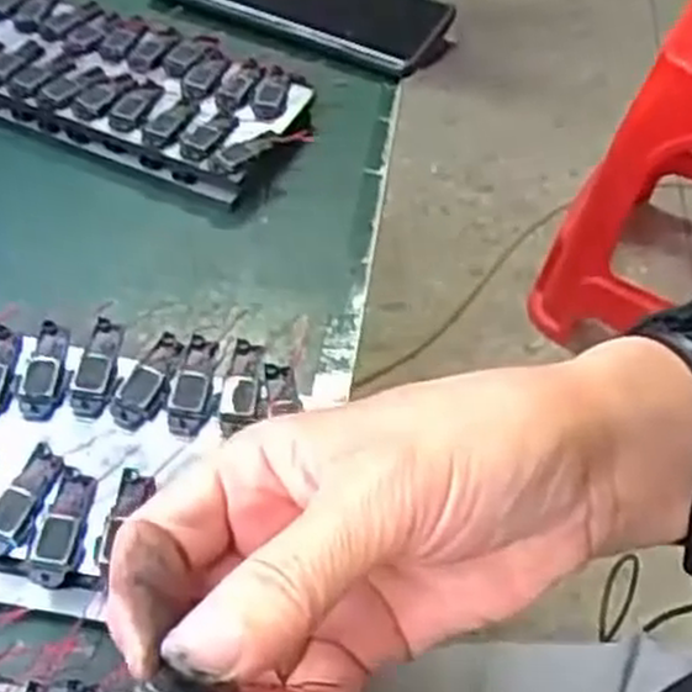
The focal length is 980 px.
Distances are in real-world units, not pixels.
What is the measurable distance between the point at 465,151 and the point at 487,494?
4.748ft

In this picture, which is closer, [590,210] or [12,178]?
[12,178]

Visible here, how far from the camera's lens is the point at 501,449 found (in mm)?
231

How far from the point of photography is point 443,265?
4.711ft

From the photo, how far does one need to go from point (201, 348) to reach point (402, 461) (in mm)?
153

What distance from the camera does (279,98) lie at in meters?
0.473

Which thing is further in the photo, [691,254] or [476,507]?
[691,254]

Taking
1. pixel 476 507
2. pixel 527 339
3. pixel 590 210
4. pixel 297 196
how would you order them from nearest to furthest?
pixel 476 507 → pixel 297 196 → pixel 590 210 → pixel 527 339

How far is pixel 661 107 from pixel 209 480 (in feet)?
3.301

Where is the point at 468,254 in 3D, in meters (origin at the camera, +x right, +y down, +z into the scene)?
(0.179, -0.134, 1.446)

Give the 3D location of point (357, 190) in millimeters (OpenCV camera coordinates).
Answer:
(5, -74, 466)

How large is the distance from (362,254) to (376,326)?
37.05 inches

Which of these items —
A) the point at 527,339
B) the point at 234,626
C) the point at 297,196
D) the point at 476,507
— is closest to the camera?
the point at 234,626

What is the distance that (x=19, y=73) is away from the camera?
47.0 cm

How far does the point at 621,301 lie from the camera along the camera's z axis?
1.270 meters

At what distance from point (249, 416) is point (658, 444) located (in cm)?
14.1

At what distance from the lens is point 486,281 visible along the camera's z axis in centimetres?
142.5

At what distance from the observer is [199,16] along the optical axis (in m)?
0.538

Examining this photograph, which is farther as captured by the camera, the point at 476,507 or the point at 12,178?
the point at 12,178

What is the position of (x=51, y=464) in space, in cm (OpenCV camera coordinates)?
(-9.9, 4.0, 32.6)

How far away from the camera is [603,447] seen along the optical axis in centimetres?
24.9

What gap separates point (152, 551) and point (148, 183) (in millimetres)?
259

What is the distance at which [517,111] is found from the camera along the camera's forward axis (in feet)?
5.678
